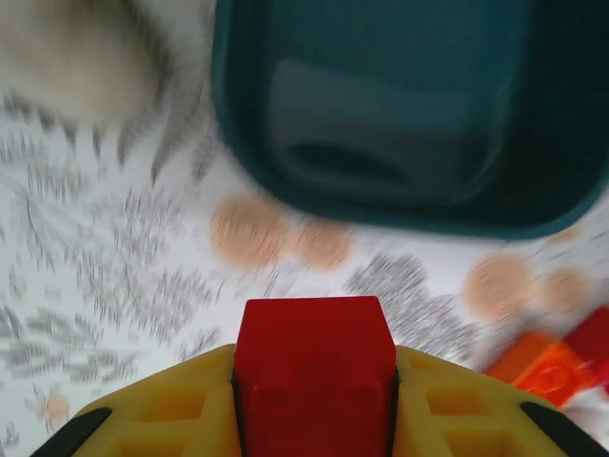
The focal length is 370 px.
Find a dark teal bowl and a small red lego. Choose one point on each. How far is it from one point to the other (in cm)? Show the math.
Dark teal bowl: at (441, 116), depth ≈ 20.1 cm
Small red lego: at (316, 371), depth ≈ 7.1 cm
Gap in the image plane ≈ 11.3 cm
Depth gap = 20.1 − 7.1 = 13.0 cm
Straight-line distance = √(gap in the image plane² + depth gap²) = √(11.3² + 13.0²) = 17.2 cm
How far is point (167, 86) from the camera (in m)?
0.191
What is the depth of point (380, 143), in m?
0.199
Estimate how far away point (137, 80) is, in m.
0.170
